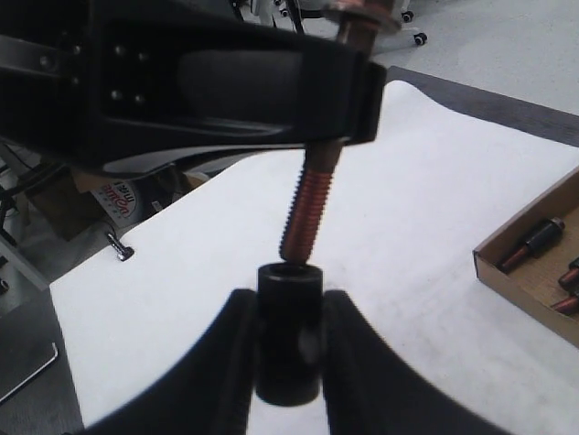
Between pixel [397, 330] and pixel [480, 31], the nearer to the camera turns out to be pixel [397, 330].
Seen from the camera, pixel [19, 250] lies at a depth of 2302 mm.
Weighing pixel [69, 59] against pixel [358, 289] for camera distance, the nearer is pixel [69, 59].
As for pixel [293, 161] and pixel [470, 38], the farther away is pixel [470, 38].
